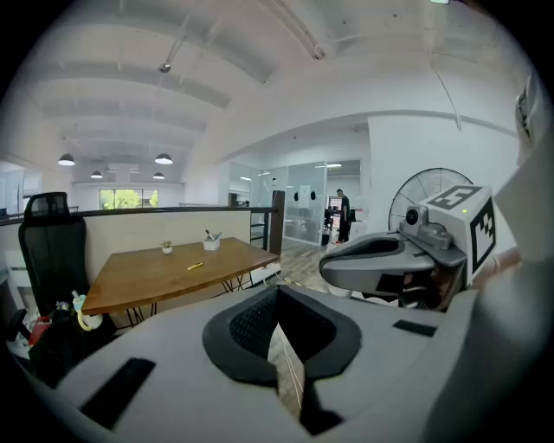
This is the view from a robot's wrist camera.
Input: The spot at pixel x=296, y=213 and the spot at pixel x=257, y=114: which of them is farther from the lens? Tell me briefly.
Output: The spot at pixel x=296, y=213 lies farther out.
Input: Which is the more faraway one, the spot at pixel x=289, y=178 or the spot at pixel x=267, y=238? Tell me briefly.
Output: The farther one is the spot at pixel x=289, y=178.
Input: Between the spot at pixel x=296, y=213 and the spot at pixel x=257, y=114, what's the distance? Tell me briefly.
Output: Around 9.2 feet, point to point.
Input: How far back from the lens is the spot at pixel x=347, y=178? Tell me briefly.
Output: It's about 12.6 feet away.
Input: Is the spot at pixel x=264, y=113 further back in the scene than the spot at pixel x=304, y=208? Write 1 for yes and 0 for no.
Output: 0
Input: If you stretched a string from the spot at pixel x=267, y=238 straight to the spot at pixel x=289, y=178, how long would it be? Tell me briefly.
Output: About 8.8 feet, straight-line.
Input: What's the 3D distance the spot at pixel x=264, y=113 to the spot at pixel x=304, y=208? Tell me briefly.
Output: Straight line: 8.8 feet.
